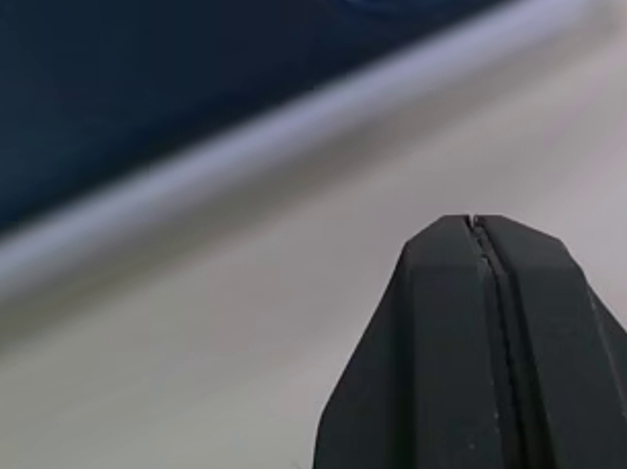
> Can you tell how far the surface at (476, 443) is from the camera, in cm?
Approx. 6.0cm
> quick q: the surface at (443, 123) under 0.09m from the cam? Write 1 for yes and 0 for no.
0
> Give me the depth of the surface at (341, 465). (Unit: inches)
Approx. 2.6in
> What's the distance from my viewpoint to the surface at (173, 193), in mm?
Approx. 136mm
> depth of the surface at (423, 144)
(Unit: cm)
Approx. 14.9cm
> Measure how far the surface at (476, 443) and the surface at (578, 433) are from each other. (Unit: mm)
Approx. 8mm
